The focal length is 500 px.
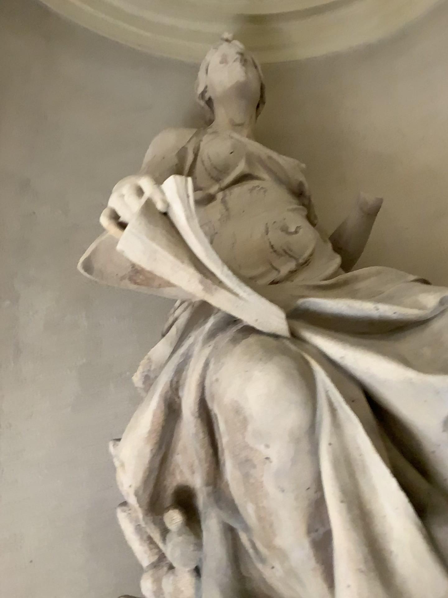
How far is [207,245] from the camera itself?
124cm

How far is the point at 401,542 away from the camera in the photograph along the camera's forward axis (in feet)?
3.48

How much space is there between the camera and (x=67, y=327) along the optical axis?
2.22 meters

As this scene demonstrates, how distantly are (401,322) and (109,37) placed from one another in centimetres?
284

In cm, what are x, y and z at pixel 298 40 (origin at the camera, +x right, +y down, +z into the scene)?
(54, -187, 362)

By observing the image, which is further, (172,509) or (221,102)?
(221,102)

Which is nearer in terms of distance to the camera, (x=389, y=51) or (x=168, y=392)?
(x=168, y=392)

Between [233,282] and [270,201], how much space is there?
2.95ft

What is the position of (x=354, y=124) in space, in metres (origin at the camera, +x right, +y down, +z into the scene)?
(0.84, -1.12, 3.22)

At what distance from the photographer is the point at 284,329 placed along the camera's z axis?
1260 millimetres

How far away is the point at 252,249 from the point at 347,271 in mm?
431

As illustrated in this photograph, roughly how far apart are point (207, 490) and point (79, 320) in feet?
3.74

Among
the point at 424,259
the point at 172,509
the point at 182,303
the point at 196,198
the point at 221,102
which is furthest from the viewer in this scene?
the point at 424,259

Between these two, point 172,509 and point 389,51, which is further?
point 389,51

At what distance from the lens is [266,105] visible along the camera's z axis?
11.1 ft

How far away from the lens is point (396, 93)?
10.6 feet

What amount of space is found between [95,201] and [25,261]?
57cm

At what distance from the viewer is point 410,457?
4.21 ft

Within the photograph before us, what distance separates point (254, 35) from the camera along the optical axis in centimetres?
365

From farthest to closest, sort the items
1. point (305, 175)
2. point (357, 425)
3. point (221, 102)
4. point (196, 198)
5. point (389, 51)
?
point (389, 51)
point (305, 175)
point (221, 102)
point (196, 198)
point (357, 425)

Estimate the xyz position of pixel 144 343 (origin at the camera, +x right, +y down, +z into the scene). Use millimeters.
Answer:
(-382, 219, 2375)

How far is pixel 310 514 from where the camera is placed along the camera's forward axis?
1.22 meters

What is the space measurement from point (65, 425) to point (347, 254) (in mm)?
1410
